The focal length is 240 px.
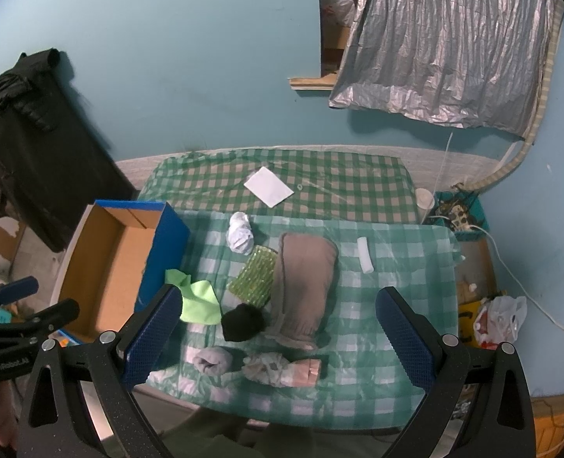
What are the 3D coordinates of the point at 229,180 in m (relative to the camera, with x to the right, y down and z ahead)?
(-0.225, -0.207, 1.004)

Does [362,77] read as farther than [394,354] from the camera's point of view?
Yes

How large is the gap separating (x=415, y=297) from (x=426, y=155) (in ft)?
2.749

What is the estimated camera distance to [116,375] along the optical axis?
0.049 meters

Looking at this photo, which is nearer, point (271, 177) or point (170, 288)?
point (170, 288)

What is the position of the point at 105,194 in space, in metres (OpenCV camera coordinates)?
(-0.957, -0.179, 1.041)

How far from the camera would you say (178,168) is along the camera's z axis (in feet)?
3.408

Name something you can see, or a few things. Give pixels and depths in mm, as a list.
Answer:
- white paper sheet (269, 191): 930 mm
- tan pillow (303, 285): 380 mm
- light green cloth (198, 302): 394 mm
- black sock (245, 322): 361 mm
- small white roll (364, 254): 426 mm
- silver tarp (443, 47): 441 mm

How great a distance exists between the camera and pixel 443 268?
0.396 metres

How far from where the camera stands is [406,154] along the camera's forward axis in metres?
0.945

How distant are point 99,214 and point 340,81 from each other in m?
0.752

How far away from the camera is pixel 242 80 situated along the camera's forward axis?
0.713 metres

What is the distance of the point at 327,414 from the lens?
0.303 metres

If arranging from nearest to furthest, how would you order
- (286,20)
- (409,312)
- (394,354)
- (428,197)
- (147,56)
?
(409,312) → (394,354) → (286,20) → (147,56) → (428,197)

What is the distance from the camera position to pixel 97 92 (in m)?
0.675

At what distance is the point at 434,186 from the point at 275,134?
0.885 meters

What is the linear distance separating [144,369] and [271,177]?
92.9 centimetres

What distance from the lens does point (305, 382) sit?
0.303m
